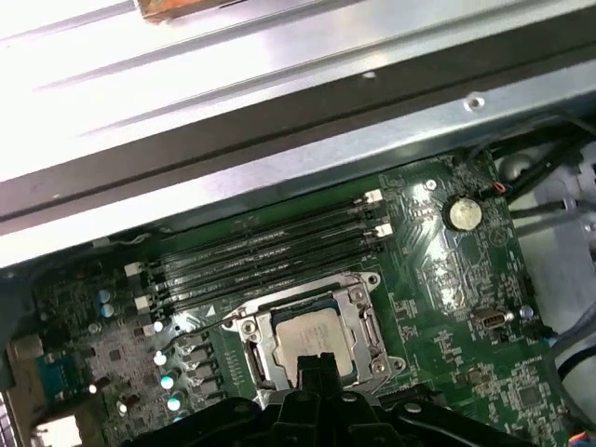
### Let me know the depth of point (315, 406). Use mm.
Roughly 105mm

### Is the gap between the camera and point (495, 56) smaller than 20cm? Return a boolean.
True

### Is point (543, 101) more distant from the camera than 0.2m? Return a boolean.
False

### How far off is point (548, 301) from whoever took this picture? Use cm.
Roughly 24.6cm

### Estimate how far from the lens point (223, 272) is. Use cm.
Roughly 23.0cm

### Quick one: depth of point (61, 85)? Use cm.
Roughly 25.4cm

